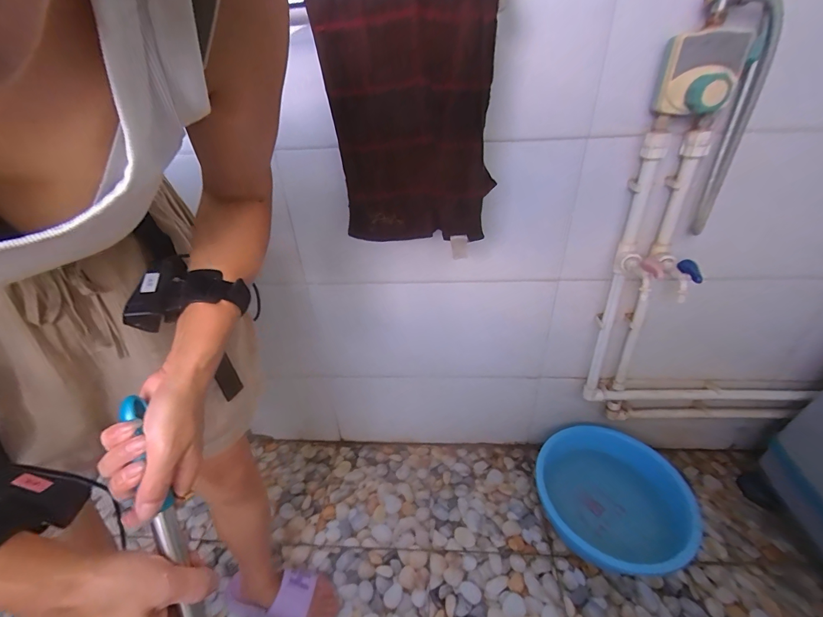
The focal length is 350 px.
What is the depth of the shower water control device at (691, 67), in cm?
51.4
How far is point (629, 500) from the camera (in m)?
0.839
